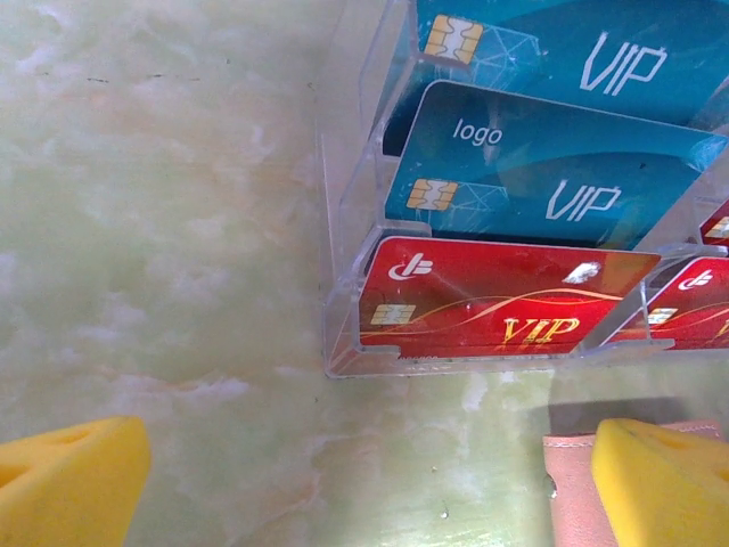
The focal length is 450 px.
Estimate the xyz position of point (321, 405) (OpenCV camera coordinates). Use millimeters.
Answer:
(-13, 40, 134)

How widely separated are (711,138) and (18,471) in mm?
159

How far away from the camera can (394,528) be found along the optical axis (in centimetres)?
13.3

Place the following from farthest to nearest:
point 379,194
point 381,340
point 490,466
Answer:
point 490,466 → point 381,340 → point 379,194

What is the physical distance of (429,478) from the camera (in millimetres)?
140

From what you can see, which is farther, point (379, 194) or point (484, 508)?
point (484, 508)

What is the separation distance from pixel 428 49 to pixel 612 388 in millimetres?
145

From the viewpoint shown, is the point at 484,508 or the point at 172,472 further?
the point at 484,508

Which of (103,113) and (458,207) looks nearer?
(458,207)

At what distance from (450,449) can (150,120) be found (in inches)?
5.55

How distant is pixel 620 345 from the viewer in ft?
0.50

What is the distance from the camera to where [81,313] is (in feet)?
0.39

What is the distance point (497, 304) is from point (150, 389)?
0.10 meters

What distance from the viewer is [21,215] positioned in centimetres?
12.1

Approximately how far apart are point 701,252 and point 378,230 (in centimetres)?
9.9

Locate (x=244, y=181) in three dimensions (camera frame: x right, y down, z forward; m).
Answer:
(-0.039, -0.029, 0.144)

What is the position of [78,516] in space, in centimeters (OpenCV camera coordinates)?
(-4.7, 4.0, 7.2)

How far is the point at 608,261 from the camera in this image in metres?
0.12

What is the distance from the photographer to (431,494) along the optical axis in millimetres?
138

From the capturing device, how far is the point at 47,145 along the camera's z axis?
127 millimetres

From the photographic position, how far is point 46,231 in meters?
0.12

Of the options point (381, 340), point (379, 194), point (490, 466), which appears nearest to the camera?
point (379, 194)

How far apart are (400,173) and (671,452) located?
72 mm
